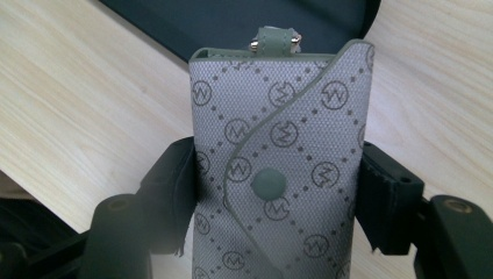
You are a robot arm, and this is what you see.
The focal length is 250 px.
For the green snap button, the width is 1.0 centimetres.
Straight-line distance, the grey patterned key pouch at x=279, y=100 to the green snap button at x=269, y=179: 2.4 centimetres.
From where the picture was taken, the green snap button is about 7.8 centimetres away.
